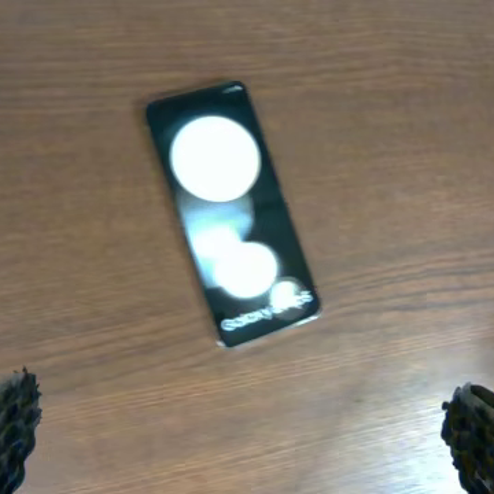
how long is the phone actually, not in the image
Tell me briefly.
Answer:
It's about 161 millimeters long.
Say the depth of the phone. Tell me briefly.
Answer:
Depth: 285 millimeters.
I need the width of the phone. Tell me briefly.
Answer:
About 68 millimeters, judging by the image.
